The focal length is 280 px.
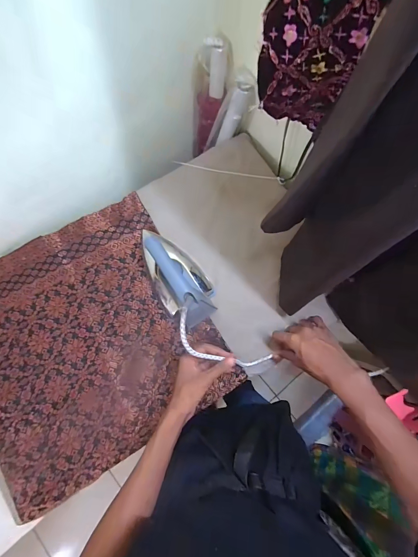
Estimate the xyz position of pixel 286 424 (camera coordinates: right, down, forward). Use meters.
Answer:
(0.140, 0.264, 0.509)

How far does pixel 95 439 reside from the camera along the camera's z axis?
0.54 m

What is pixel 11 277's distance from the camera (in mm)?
627

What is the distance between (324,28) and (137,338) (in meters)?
0.55

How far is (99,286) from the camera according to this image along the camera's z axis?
613 millimetres

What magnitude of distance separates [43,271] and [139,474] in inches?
18.03

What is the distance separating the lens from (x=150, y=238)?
0.54 m

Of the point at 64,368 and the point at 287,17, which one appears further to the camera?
the point at 64,368

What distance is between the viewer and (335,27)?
26.6 centimetres

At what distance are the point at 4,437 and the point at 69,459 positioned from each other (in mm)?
142

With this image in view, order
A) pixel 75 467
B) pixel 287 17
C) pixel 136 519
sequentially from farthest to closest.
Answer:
pixel 75 467 > pixel 136 519 > pixel 287 17

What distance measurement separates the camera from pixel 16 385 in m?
0.57

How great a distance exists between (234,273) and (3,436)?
564 mm

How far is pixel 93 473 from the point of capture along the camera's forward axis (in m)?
0.53

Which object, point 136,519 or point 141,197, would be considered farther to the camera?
point 141,197

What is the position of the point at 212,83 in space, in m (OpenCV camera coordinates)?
(0.008, -0.411, 0.594)

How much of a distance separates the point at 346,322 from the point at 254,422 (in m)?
0.26

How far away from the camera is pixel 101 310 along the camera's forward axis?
60.0cm

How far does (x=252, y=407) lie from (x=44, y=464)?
1.342 feet

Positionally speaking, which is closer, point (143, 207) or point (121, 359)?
point (121, 359)

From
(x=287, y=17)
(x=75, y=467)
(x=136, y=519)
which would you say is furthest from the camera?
(x=75, y=467)

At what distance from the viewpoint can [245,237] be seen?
2.047 feet

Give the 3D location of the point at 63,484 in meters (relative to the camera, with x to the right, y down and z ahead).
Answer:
(-0.272, 0.387, 0.528)
